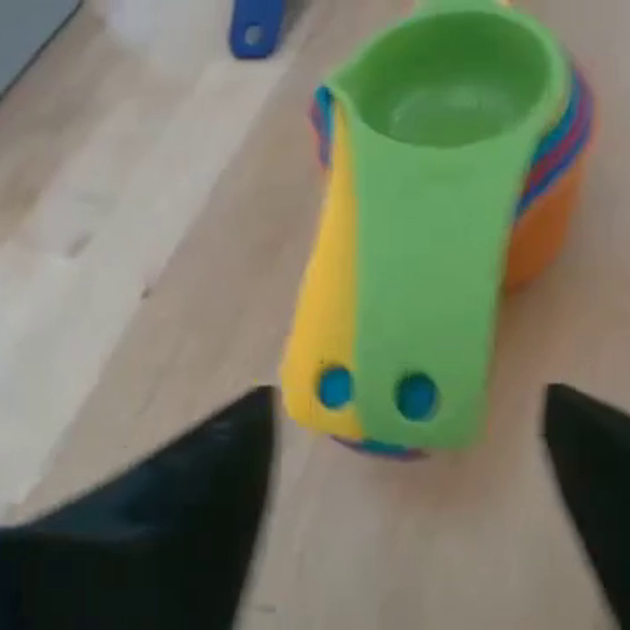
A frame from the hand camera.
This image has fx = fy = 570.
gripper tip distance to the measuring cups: 6.8 cm.
